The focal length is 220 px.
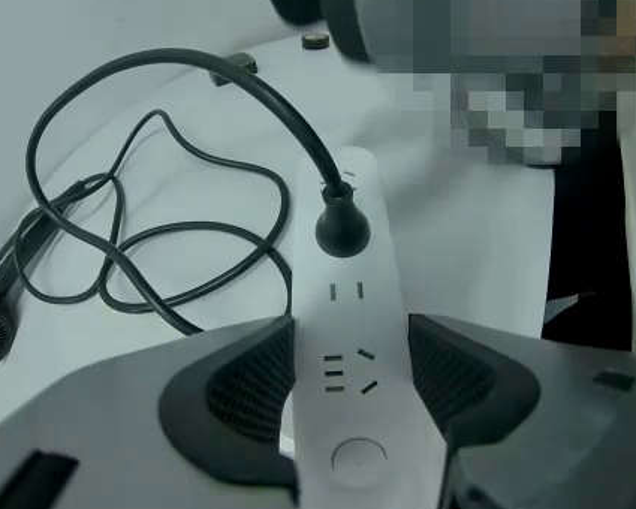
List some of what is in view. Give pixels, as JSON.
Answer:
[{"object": "power strip", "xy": [358, 454]}]

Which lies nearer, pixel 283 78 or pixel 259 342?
pixel 259 342

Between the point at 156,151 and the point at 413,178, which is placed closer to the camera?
the point at 413,178

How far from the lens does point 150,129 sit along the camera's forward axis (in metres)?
0.220

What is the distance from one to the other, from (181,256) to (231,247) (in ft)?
0.126

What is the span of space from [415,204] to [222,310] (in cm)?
15.0

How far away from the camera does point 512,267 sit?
128 mm

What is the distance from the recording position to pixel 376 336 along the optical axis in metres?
0.093

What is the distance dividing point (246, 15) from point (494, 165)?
0.459 metres

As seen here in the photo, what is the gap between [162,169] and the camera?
190 millimetres

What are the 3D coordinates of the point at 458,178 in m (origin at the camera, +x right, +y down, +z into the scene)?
(0.119, -0.061, 0.160)

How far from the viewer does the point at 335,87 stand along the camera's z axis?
224 mm

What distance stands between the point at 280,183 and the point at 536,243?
0.210 m

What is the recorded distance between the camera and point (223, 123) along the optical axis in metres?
0.209

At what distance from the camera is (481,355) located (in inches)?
2.20

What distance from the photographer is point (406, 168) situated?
0.168 metres

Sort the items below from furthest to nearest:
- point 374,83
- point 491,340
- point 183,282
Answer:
1. point 374,83
2. point 183,282
3. point 491,340

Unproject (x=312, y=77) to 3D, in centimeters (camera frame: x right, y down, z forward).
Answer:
(-1.5, -22.8, 23.9)
